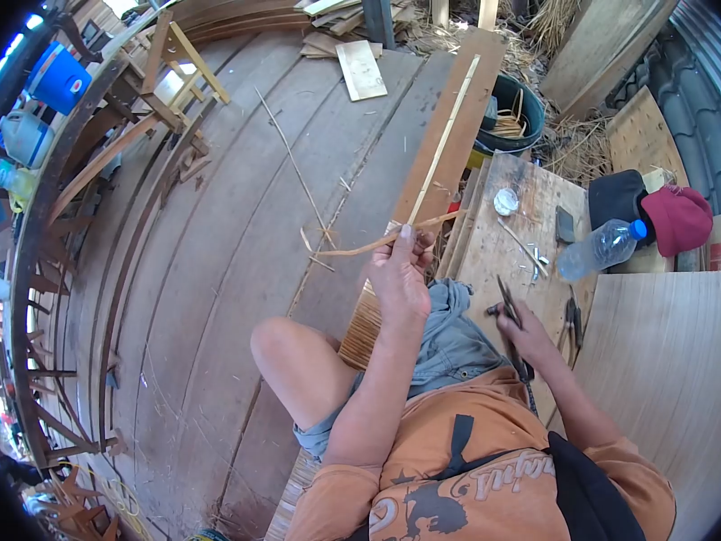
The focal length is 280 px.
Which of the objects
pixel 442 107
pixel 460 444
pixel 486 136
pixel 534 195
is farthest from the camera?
pixel 486 136

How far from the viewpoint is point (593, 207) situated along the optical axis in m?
0.499

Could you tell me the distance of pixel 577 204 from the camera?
54.9 cm

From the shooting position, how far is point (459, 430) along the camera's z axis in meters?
0.277

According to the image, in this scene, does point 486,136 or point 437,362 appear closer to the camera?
point 437,362

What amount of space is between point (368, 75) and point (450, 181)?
1.020m

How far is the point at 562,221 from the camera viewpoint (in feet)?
1.757

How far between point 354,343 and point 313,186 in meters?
0.705

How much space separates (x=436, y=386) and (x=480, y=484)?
22.0cm

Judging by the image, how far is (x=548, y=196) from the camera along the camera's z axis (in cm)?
56.7

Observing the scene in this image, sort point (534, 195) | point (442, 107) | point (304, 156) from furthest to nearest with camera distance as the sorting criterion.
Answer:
point (304, 156) > point (534, 195) > point (442, 107)

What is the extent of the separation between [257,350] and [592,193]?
2.694 feet

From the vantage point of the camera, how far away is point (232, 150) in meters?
1.066

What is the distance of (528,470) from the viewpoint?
7.10 inches

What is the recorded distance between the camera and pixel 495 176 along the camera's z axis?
0.600 m

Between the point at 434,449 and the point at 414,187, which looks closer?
the point at 434,449

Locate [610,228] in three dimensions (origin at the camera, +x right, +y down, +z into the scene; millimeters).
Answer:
(437, -73, 334)

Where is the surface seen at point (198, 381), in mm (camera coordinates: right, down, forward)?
(-647, 439, 900)

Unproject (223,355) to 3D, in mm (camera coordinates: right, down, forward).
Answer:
(-513, 317, 910)

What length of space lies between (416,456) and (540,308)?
44.7 centimetres

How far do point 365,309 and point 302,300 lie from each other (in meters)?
0.508

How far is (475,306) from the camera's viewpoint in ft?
1.804

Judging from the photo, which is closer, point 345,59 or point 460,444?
point 460,444
